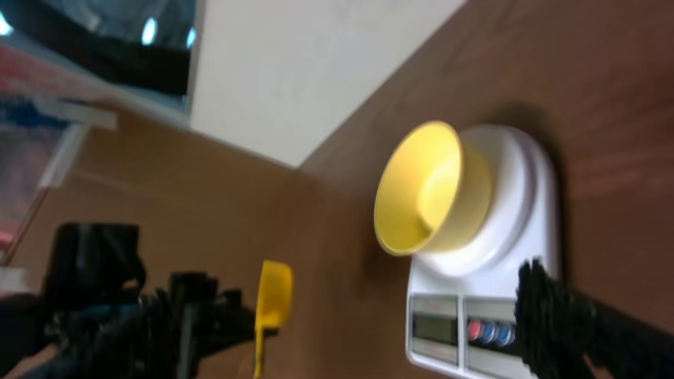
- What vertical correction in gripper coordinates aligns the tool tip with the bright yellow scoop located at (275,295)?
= down: 152 millimetres
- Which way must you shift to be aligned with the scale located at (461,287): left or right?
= right
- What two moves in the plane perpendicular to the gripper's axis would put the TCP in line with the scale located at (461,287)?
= right: 108 millimetres and down: 127 millimetres
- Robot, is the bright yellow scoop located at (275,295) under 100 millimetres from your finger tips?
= no
